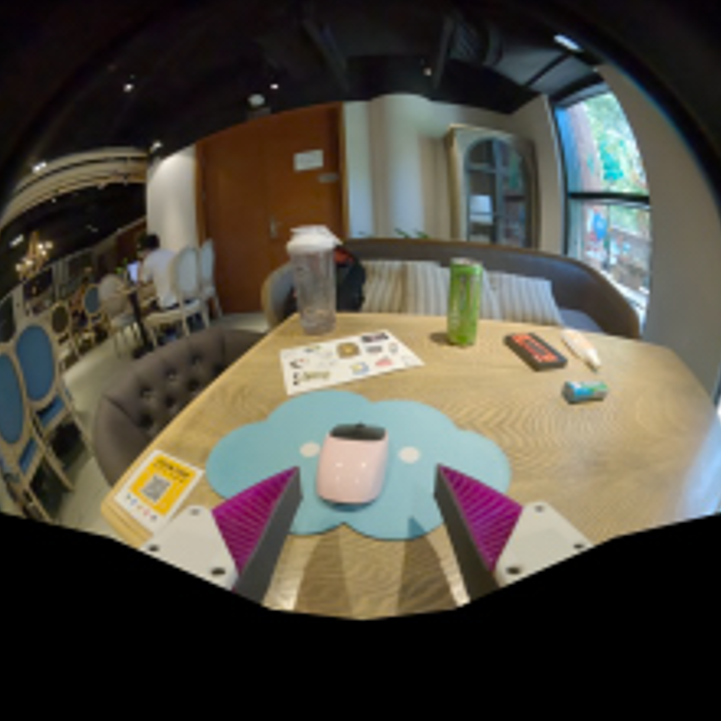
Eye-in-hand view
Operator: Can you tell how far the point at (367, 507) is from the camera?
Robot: The depth is 8.9 inches.
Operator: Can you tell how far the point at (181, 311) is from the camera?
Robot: The depth is 81.0 inches.
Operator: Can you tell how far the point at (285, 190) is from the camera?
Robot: The depth is 105.3 inches.
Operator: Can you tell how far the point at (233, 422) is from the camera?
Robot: The depth is 13.4 inches.
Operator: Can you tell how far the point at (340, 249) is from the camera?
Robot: The depth is 62.2 inches.
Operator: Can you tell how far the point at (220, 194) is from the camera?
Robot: The depth is 106.0 inches.
